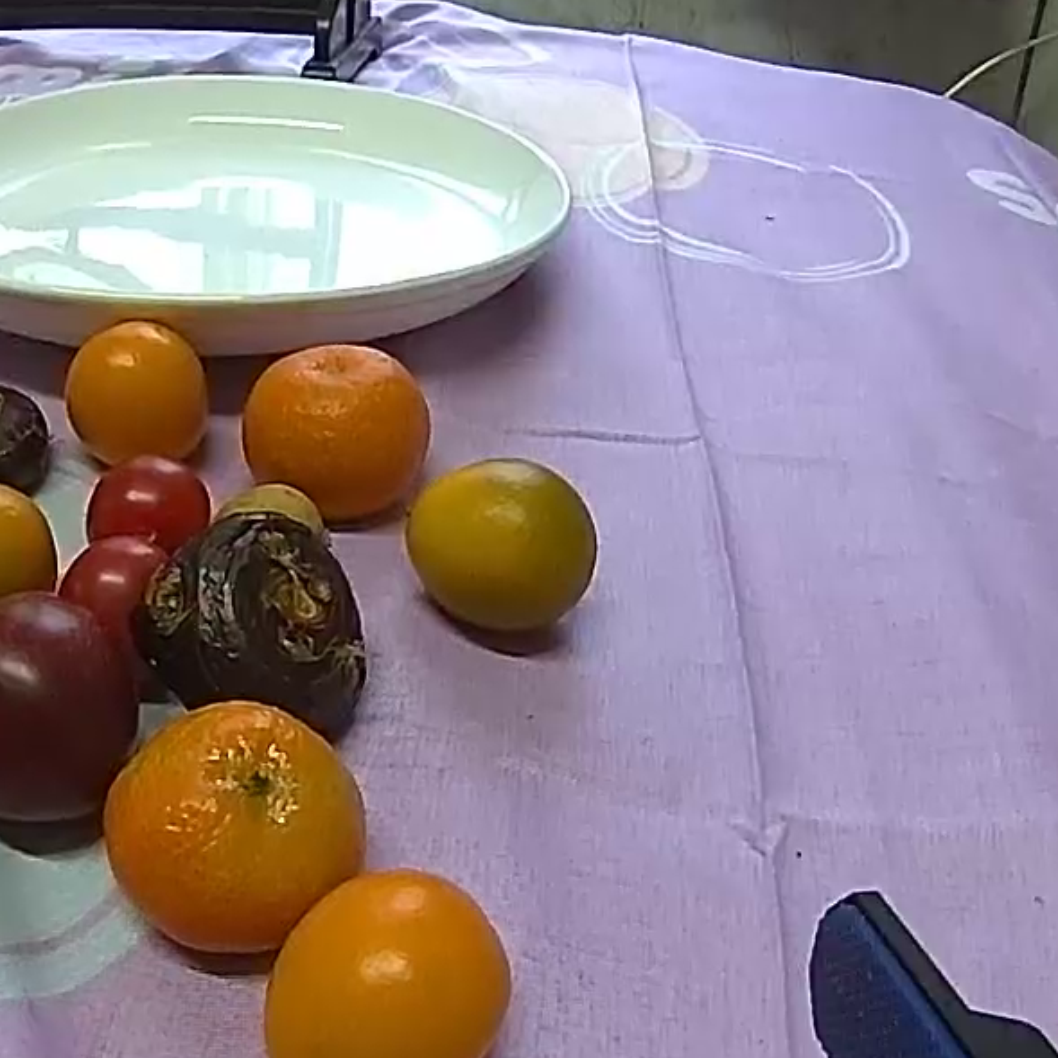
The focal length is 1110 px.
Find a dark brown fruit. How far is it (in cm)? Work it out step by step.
Pixel: (252, 609)
Endpoints: (148, 591), (362, 638)
Size in pixels = √((362 − 148)² + (638 − 591)²) = 219 px
Real size ≈ 4.3 cm
Distance = focal length × real size ÷ size in pixels = 1110 × 4.3 ÷ 219 = 21.8 cm
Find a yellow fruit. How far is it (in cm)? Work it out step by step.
Pixel: (502, 536)
Endpoints: (465, 467), (545, 628)
Size in pixels = √((545 − 465)² + (628 − 467)²) = 180 px
Real size ≈ 3.9 cm
Distance = focal length × real size ÷ size in pixels = 1110 × 3.9 ÷ 180 = 24.1 cm
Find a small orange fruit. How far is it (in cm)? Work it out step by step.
Pixel: (232, 819)
Endpoints: (140, 908), (324, 740)
Size in pixels = √((324 − 140)² + (908 − 740)²) = 249 px
Real size ≈ 4.2 cm
Distance = focal length × real size ÷ size in pixels = 1110 × 4.2 ÷ 249 = 18.7 cm
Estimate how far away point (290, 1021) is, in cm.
15.4
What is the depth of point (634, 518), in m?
0.284
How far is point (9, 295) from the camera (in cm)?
28.8
